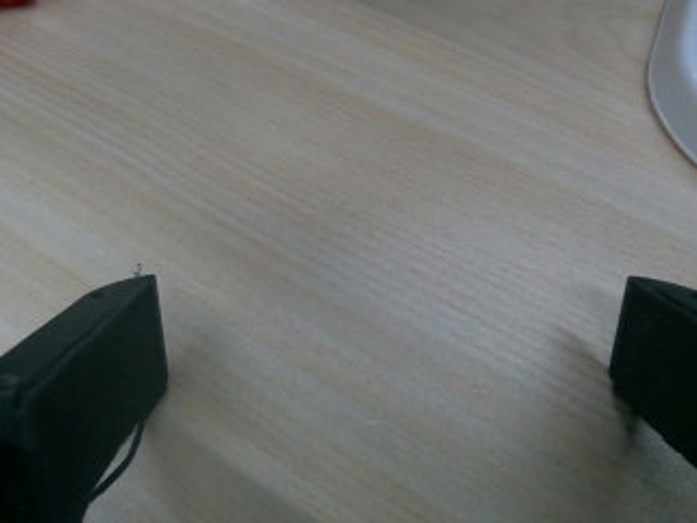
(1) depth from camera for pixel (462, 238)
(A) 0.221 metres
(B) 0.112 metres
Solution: B
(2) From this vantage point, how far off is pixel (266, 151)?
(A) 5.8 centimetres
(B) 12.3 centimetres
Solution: B
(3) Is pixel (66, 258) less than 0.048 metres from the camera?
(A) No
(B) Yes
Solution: A
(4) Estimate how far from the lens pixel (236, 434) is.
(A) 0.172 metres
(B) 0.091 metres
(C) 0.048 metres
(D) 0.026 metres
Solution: B
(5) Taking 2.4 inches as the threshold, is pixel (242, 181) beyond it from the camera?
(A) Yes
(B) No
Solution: A
